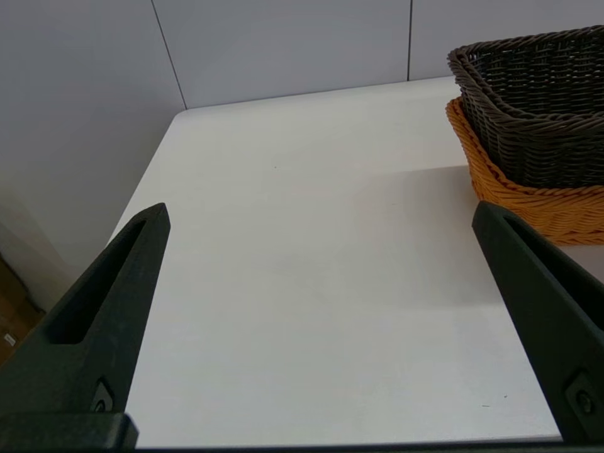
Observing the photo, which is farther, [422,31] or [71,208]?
[71,208]

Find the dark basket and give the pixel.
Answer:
(574, 119)

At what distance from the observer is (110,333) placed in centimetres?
7.8

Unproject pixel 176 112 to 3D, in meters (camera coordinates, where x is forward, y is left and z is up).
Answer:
(0.753, 0.234, 0.212)

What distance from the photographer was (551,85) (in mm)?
432

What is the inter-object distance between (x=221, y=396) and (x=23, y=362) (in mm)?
265

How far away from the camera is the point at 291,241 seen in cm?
43.4

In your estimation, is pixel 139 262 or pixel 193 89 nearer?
pixel 139 262

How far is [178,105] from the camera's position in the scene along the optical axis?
744 millimetres

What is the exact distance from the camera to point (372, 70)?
0.71 m

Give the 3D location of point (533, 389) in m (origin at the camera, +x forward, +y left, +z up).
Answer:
(0.287, -0.165, -0.117)

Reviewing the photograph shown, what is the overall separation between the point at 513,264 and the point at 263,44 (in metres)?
0.67

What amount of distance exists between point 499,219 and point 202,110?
0.69m

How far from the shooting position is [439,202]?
1.500 ft

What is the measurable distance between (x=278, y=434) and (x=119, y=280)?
23.9 cm

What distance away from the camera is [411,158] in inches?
20.91

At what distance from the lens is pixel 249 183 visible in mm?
530

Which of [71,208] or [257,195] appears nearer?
[257,195]
